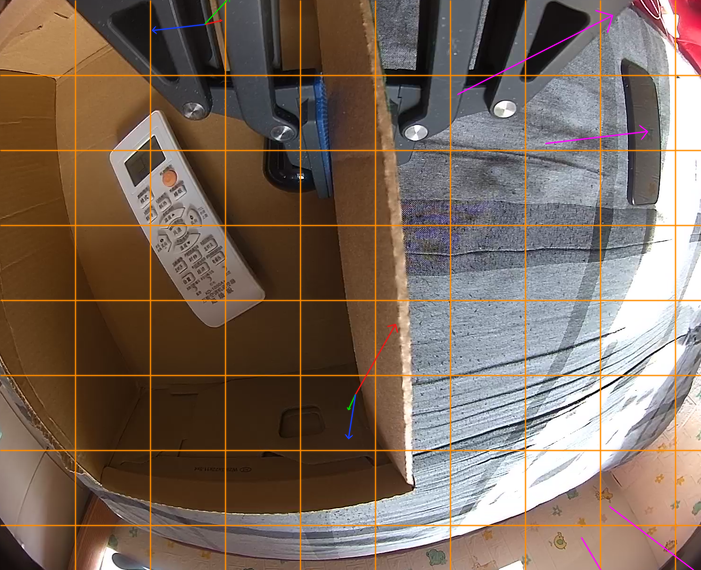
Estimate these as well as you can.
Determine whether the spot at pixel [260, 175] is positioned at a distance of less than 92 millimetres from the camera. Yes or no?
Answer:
no
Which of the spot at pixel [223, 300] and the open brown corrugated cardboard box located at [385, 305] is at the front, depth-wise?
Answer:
open brown corrugated cardboard box located at [385, 305]
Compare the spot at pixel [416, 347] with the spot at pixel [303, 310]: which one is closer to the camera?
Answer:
spot at pixel [303, 310]
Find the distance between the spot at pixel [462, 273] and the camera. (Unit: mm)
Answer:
196
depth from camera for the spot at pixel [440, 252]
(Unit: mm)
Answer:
187
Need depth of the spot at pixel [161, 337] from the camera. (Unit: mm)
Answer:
187
